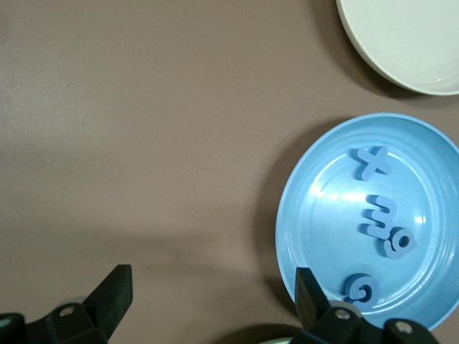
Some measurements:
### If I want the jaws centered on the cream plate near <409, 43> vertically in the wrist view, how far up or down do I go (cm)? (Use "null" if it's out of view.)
up by 17.7 centimetres

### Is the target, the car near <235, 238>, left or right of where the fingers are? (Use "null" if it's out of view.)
null

